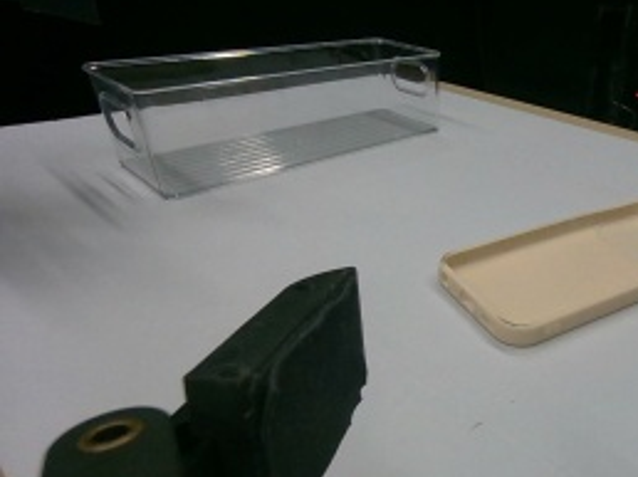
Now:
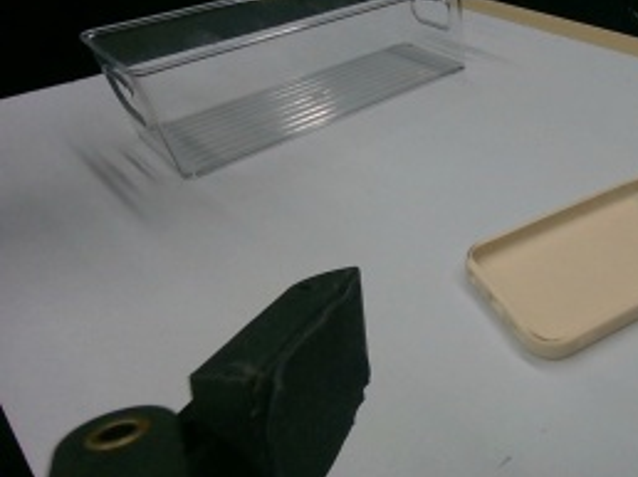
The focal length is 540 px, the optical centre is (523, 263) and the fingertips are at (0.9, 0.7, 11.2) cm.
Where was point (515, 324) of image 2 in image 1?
[486, 315]
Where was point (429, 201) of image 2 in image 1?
[402, 224]
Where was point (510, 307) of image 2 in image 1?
[482, 301]
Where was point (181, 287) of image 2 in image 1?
[156, 286]
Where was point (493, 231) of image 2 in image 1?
[465, 244]
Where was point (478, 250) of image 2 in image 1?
[452, 258]
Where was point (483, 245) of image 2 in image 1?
[456, 254]
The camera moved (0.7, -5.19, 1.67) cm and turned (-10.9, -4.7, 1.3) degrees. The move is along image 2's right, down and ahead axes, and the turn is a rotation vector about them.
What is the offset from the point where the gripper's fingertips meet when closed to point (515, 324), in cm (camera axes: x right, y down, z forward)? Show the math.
In image 1: (486, 315)
Lens distortion: small
Without the rotation = (486, 315) rotated by (10.9, 4.7, -1.3) degrees = (531, 212)
Parallax in y = 212 − 324 = -112 px
Pixels from centre = 212 − 263 = -51 px
Depth = (focal length × move down − pixels from centre × move ahead) / parallax = (540 × (-5.19) − (-51) × 1.67) / (-112) = (-2802.6 − (-85.17)) / (-112) = -2717.43 / (-112) = 24.3 cm
Right of the camera = (x − centre x) × depth / focal length = (515 − 523) × 24.3 / 540 = -0.4 cm
Down from the camera = (y − centre y) × depth / focal length = (324 − 263) × 24.3 / 540 = 2.7 cm
From the fingertips = (right, down, depth) − fingertips = (-0.4, 2.7, 24.3) − (0.9, 0.7, 11.2) = (-1.3, 2.0, 13.1) cm
If I closed now, would that point be between the fingertips? no
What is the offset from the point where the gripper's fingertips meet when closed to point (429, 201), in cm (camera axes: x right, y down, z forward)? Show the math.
In image 1: (402, 224)
Lens distortion: small
Without the rotation = (402, 224) rotated by (10.9, 4.7, -1.3) degrees = (443, 122)
Parallax in y = 122 − 201 = -79 px
Pixels from centre = 122 − 263 = -141 px
Depth = (focal length × move down − pixels from centre × move ahead) / parallax = (540 × (-5.19) − (-141) × 1.67) / (-79) = (-2802.6 − (-235.47)) / (-79) = -2567.13 / (-79) = 32.5 cm
Right of the camera = (x − centre x) × depth / focal length = (429 − 523) × 32.5 / 540 = -5.7 cm
Down from the camera = (y − centre y) × depth / focal length = (201 − 263) × 32.5 / 540 = -3.7 cm
From the fingertips = (right, down, depth) − fingertips = (-5.7, -3.7, 32.5) − (0.9, 0.7, 11.2) = (-6.6, -4.4, 21.3) cm
If I closed now, would that point be between the fingertips? no
